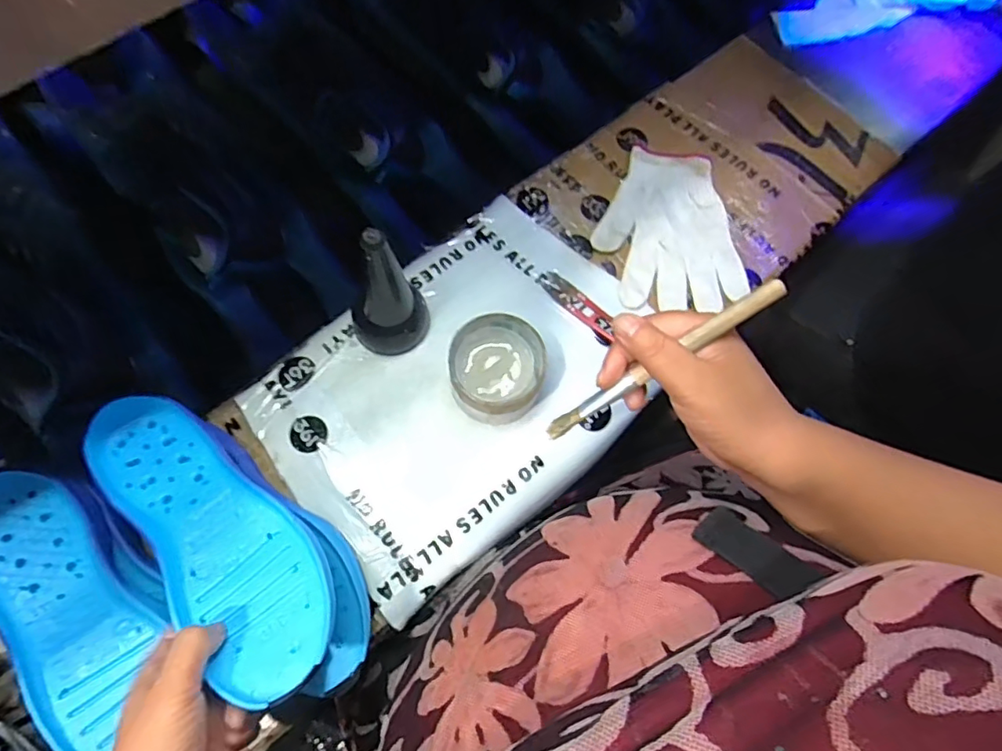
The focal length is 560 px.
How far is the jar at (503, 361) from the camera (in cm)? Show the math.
Edges: (498, 312), (498, 424)
True size across the view ≈ 9.7 cm
Size in the image = 424 - 312 = 112 px
Distance = focal length × true size / size in the image = 560 × 9.7 / 112 = 48.5 cm
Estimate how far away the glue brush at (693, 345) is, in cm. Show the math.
Edges: (548, 436), (784, 283)
True size across the view ≈ 16.2 cm
Size in the image = √((784 - 548)² + (436 - 283)²) = 281 px
Distance = focal length × true size / size in the image = 560 × 16.2 / 281 = 32.3 cm
